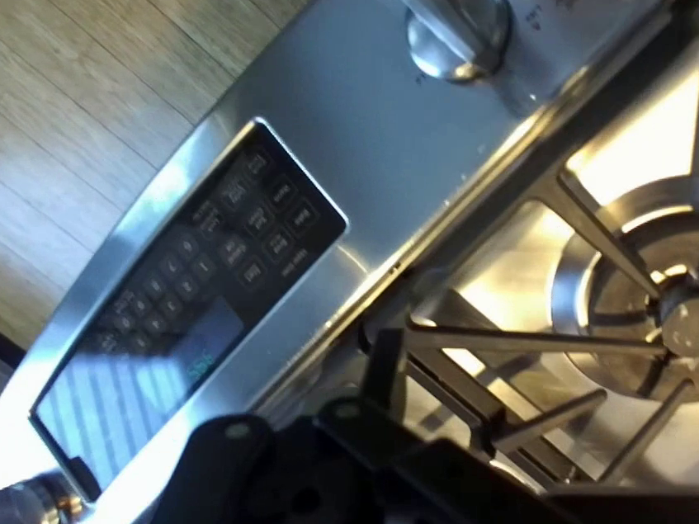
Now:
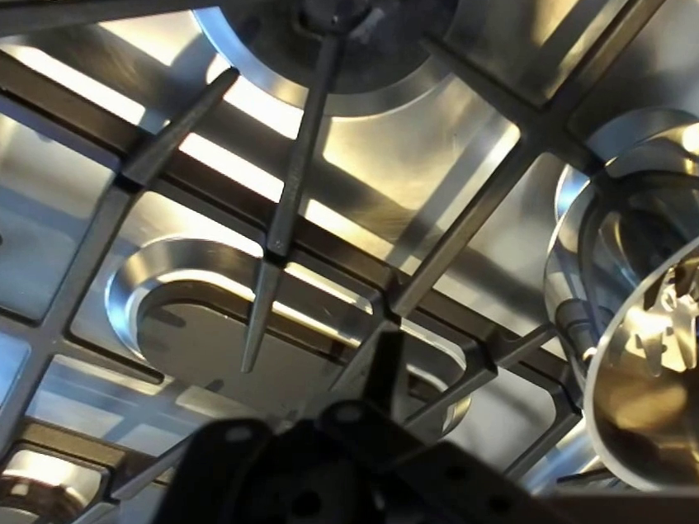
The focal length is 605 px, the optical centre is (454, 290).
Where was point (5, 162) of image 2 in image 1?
hidden
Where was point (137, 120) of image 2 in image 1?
[477, 375]
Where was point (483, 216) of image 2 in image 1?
out of view
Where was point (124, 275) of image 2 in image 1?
hidden
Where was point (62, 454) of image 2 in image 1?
out of view
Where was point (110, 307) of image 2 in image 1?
hidden
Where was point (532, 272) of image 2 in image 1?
out of view
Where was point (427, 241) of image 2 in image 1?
hidden
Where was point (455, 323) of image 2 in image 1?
out of view
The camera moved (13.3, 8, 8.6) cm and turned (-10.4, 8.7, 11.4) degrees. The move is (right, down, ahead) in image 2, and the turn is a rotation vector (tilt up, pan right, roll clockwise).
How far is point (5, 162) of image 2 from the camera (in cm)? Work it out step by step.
Same point in image 1: hidden, so can't triangulate
Estimated depth ≈ 33.4 cm
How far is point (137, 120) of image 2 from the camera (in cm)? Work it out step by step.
Same point in image 1: (477, 375)
Lens distortion: small
With the camera's turn undone = (477, 375) rotated by (10.4, -8.7, -11.4) degrees = (391, 268)
Shift in x = 391 − 137 = 254 px
Pixels from centre = 391 − 454 = -63 px
Depth = (focal length × move right − pixels from centre × move ahead) / shift = (605 × 13.3 − (-63) × 8.6) / 254 = (8046.5 − (-541.8)) / 254 = 8588.3 / 254 = 33.8 cm
